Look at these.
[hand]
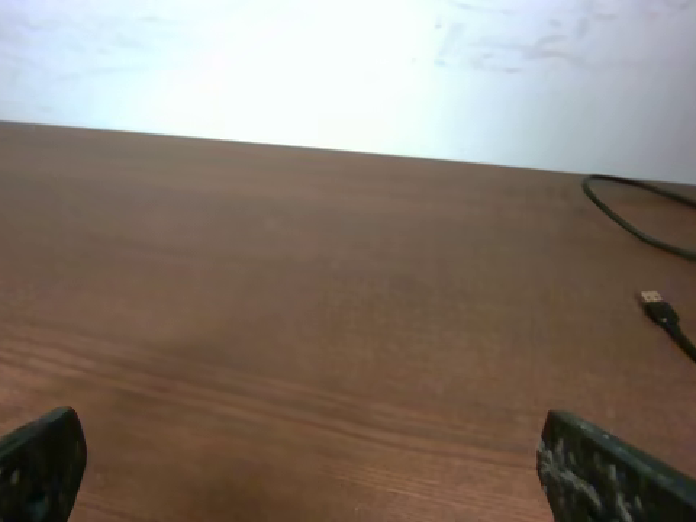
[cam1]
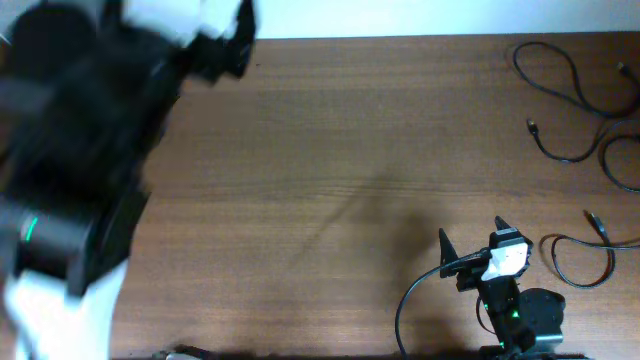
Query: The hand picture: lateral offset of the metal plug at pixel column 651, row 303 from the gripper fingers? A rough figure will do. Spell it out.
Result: right by twenty-six centimetres
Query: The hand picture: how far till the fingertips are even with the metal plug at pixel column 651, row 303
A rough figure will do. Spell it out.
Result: twenty-five centimetres
